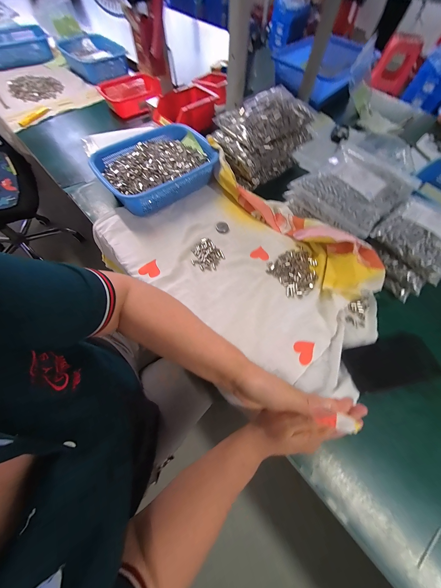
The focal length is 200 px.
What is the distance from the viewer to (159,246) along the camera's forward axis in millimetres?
462

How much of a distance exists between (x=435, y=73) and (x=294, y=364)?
9.197ft

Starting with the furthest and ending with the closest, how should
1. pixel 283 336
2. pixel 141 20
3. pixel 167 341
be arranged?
pixel 141 20
pixel 283 336
pixel 167 341

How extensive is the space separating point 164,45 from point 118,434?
889 millimetres

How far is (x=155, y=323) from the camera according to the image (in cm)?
25.2

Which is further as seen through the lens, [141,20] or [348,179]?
[141,20]

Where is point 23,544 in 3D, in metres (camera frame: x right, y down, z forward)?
(-0.141, 0.179, 0.144)

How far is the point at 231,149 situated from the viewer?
1.598 feet

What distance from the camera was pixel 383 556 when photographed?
0.859 feet

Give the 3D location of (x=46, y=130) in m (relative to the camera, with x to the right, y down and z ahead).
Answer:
(-0.621, -0.582, 0.718)

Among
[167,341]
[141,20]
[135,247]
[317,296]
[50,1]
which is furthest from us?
[50,1]

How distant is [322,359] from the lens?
1.198 feet

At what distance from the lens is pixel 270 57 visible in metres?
0.698

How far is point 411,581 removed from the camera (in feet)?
0.832

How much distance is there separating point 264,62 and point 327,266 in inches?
32.75

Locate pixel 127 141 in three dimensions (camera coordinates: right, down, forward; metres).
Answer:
(-0.244, -0.400, 0.529)

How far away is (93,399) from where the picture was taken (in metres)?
0.267

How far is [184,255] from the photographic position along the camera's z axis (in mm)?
450

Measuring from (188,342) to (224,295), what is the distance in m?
0.176

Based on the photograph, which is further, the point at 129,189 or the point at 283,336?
the point at 129,189

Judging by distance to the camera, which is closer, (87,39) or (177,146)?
(177,146)

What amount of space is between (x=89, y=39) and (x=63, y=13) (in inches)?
4.93

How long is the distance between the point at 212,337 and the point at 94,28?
65.09 inches
